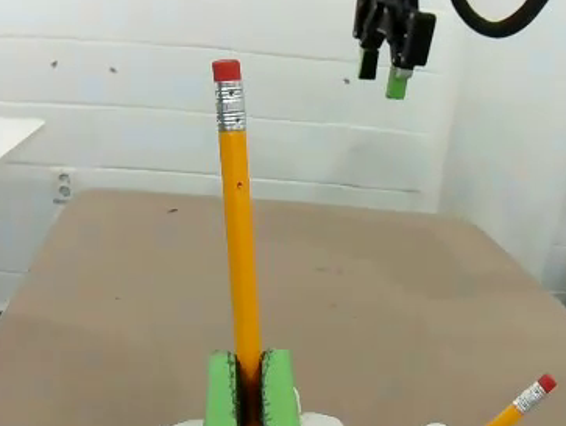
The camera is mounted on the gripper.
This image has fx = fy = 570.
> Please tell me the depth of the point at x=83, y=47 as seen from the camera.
154.3 centimeters.
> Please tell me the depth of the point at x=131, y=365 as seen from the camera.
40.7 centimeters.
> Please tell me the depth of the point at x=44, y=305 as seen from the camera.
46.2 centimeters.
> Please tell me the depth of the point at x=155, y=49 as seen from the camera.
158.0 centimeters.
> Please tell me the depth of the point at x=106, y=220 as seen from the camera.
66.1 centimeters.
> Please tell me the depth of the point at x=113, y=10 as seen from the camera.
152.0 centimeters.
